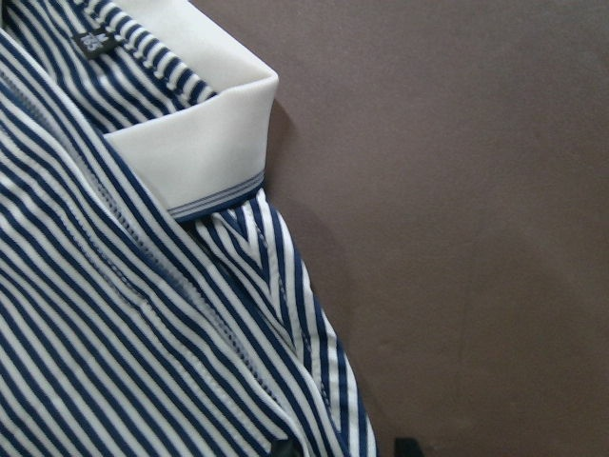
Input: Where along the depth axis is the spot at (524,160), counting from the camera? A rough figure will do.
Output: 0.15 m
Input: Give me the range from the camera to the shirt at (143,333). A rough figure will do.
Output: 0.16 m
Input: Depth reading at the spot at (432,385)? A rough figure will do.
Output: 0.15 m
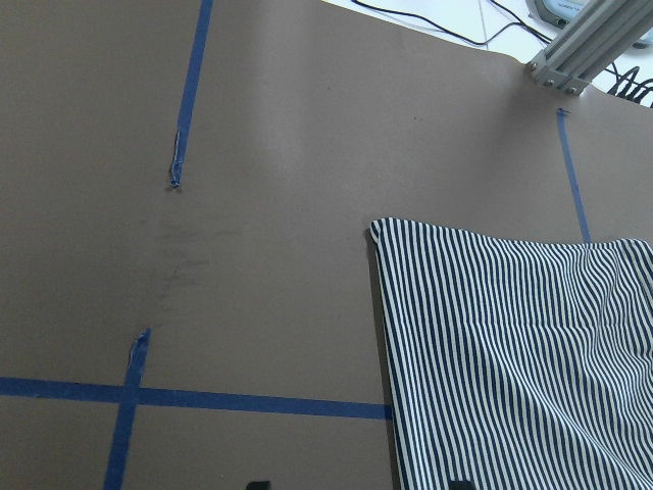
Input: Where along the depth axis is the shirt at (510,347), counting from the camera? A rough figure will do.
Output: 0.39 m
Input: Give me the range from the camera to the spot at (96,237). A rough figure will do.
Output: 0.32 m
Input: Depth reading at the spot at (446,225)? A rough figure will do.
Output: 0.42 m
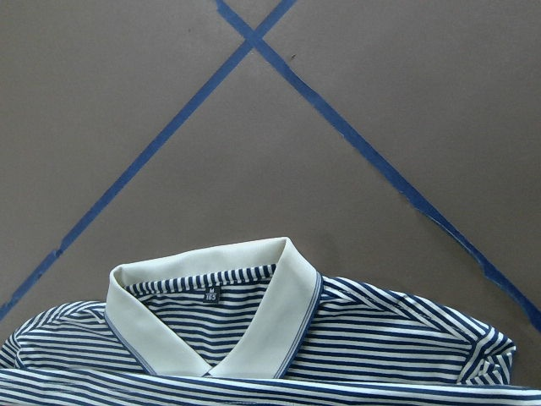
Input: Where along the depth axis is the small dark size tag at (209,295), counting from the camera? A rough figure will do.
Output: 0.31 m
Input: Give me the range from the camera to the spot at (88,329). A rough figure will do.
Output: 0.34 m
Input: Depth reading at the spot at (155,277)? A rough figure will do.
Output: 0.33 m
